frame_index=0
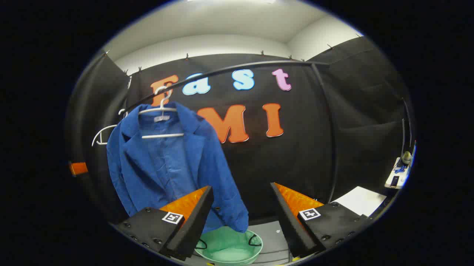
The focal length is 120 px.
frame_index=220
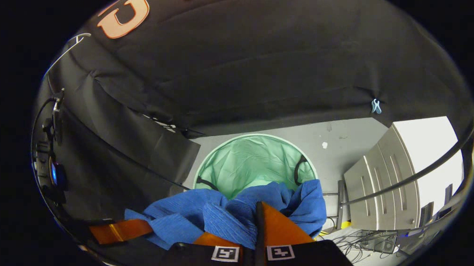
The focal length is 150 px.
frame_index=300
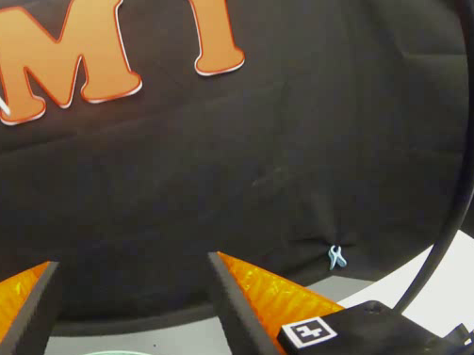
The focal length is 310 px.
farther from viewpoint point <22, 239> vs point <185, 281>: point <185, 281>
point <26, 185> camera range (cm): 67.3
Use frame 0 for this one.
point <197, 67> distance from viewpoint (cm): 95.4
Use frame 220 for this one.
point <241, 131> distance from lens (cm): 119.5
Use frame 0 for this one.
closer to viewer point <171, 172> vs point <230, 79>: point <171, 172>
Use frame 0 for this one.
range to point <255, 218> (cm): 104.6
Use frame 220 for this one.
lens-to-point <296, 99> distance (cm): 90.5
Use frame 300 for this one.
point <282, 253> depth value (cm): 131.7
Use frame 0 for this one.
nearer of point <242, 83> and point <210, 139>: point <210, 139>
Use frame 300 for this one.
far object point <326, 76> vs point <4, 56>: point <326, 76>
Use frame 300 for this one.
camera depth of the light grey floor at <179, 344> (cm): 115.3
